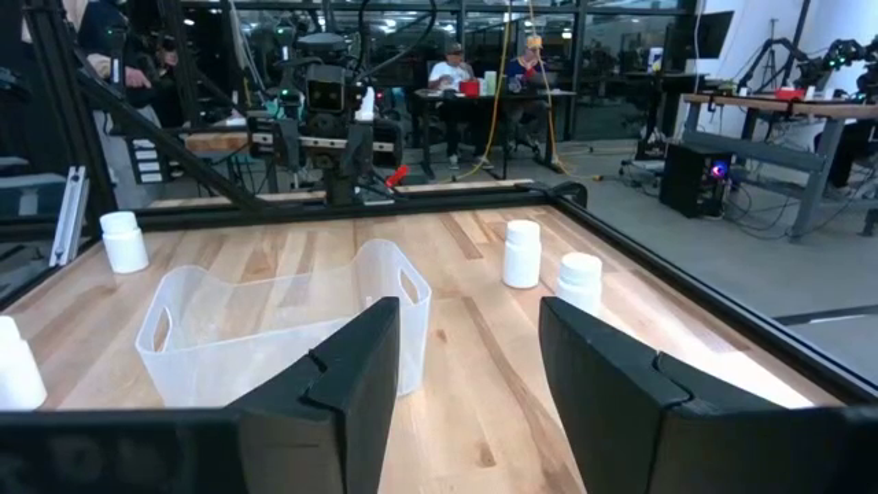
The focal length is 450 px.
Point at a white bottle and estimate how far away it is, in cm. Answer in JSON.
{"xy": [523, 231], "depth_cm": 49.4}
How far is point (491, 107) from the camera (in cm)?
437.6
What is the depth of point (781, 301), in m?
2.16
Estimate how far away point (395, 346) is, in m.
0.10
